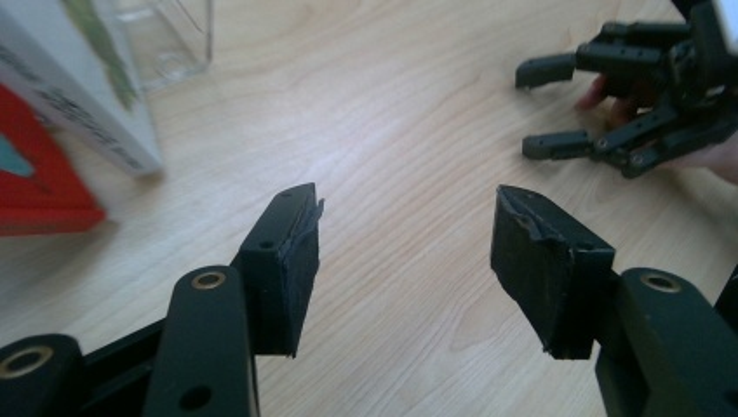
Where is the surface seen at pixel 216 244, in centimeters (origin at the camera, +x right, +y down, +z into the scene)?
(-7.5, 1.7, 18.5)

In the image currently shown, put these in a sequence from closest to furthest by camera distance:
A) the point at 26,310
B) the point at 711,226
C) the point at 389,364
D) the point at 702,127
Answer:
the point at 26,310
the point at 389,364
the point at 702,127
the point at 711,226

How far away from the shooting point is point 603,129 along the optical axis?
32.0 centimetres

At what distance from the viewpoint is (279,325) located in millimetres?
74

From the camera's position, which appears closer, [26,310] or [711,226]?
[26,310]

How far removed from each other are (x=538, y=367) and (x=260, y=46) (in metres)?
0.258

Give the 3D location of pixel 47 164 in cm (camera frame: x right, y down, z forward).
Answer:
(-13.2, -1.8, 15.4)

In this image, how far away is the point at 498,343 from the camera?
22.5cm

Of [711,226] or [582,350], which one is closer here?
[582,350]

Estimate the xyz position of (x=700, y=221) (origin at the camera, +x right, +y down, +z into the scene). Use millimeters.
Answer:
(292, 11, 330)

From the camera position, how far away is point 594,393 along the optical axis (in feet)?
0.779

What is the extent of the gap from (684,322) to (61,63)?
15.1cm

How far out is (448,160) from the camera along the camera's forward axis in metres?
0.251

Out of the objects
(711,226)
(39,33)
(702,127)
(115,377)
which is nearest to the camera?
(115,377)

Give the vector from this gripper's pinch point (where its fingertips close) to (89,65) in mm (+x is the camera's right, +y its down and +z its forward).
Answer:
(-102, -50, 12)

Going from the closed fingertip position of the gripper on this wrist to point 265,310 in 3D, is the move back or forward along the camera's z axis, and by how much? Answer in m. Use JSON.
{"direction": "back", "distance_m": 0.038}

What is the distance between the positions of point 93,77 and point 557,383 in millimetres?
278

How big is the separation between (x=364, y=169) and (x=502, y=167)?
4.12 inches

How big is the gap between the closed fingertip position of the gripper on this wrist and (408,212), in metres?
0.118

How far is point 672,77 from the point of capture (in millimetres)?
237

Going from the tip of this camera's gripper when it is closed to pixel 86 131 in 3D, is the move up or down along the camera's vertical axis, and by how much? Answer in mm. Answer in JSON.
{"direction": "up", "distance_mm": 29}

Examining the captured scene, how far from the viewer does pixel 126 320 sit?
16.3cm

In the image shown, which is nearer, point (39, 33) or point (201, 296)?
point (201, 296)

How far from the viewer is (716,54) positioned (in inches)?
8.38

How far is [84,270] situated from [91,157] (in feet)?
0.175

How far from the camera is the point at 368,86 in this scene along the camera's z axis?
24.6 centimetres

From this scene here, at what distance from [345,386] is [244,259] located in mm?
141
